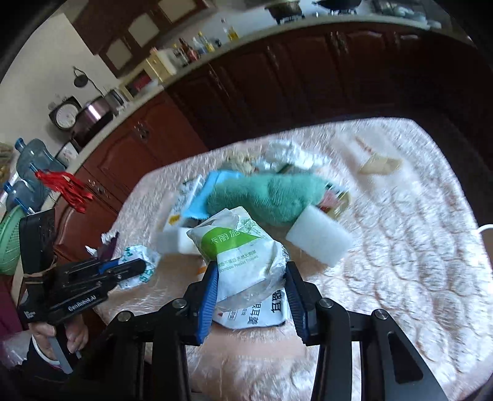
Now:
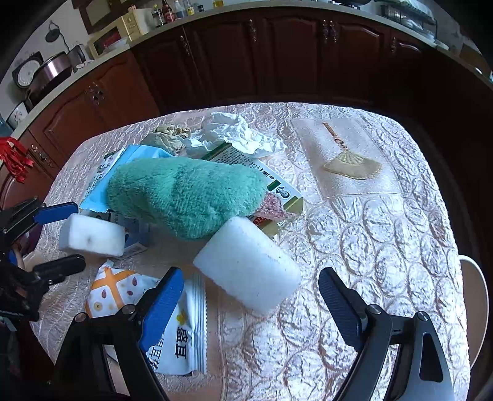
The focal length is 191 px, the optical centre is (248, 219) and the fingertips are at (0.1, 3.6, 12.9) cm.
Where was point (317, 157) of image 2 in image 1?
[354, 165]
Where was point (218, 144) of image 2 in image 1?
[283, 165]
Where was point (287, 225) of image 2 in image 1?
[341, 213]
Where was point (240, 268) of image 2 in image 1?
[318, 237]
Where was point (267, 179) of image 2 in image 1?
[323, 184]
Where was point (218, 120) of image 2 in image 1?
[276, 147]
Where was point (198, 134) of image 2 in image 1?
[263, 160]
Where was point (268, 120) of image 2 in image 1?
[313, 142]
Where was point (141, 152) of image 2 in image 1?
[224, 175]
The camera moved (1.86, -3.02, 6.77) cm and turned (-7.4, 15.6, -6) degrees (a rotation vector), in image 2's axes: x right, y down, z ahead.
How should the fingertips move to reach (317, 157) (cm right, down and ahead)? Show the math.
Match in image 1: (354, 165)
Lens distortion: too large to triangulate
Depth by eye ≈ 18.4 cm
Right of the camera ≈ 7.2 cm
Down from the camera ≈ -6.5 cm
From the fingertips = (right, down, depth) − fingertips = (7.2, -6.5, 18.4) − (0.1, 3.6, 12.9) = (7.1, -10.1, 5.5) cm
Between the fingers? no
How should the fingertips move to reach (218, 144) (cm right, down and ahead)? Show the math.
Match in image 1: (283, 165)
Lens distortion: too large to triangulate
Depth by eye ≈ 17.7 cm
Right of the camera ≈ -2.9 cm
Down from the camera ≈ -7.4 cm
From the fingertips = (right, down, depth) − fingertips = (-2.9, -7.4, 17.7) − (0.1, 3.6, 12.9) = (-3.0, -11.0, 4.8) cm
Between the fingers? no
